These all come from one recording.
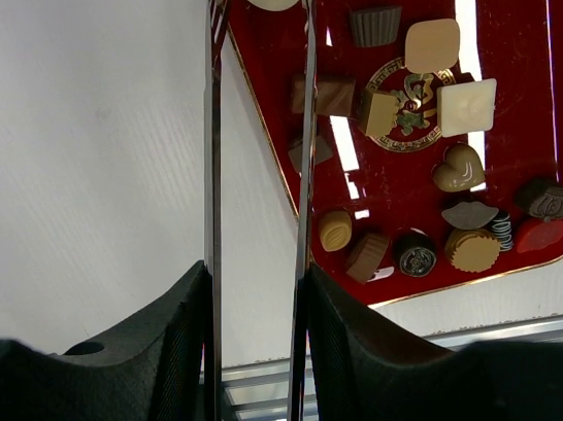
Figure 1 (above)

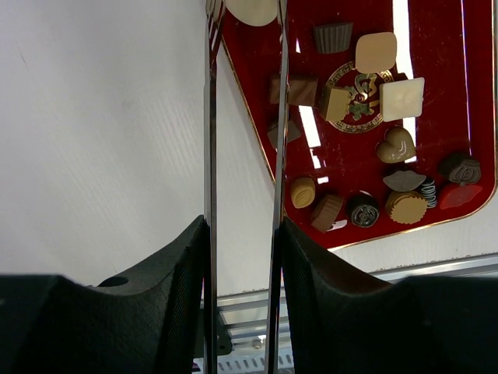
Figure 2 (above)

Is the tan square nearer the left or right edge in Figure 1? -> right
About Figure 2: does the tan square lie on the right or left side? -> right
